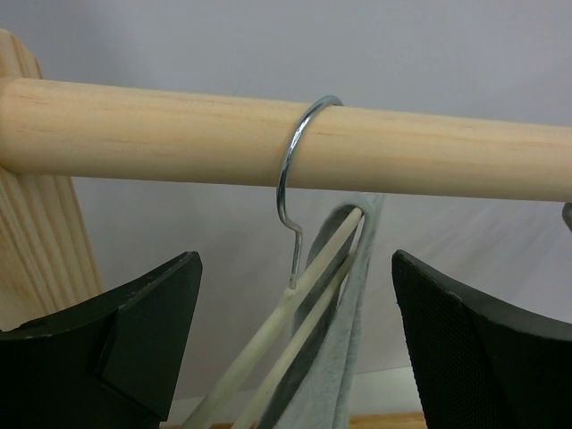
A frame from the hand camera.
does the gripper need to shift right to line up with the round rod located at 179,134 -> No
